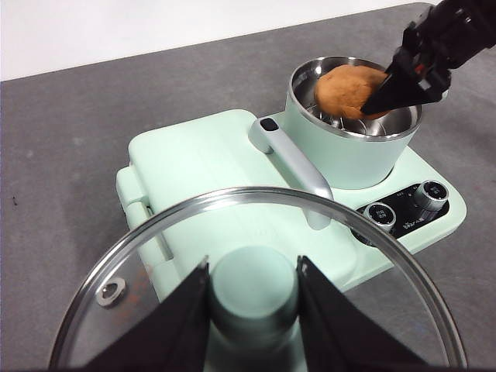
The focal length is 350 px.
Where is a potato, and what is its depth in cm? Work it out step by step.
Location: (349, 87)
Opposite edges: (314, 91), (372, 92)
Size in the image = √((372 - 314)² + (92 - 91)²) = 58 px
Actual size ≈ 6.7 cm
Distance = focal length · actual size / size in the image = 350 · 6.7 / 58 = 40.4 cm
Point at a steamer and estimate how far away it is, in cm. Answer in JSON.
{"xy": [349, 155], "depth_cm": 38.1}
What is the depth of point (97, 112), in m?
0.56
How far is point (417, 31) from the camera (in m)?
0.35
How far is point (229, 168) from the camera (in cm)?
39.0
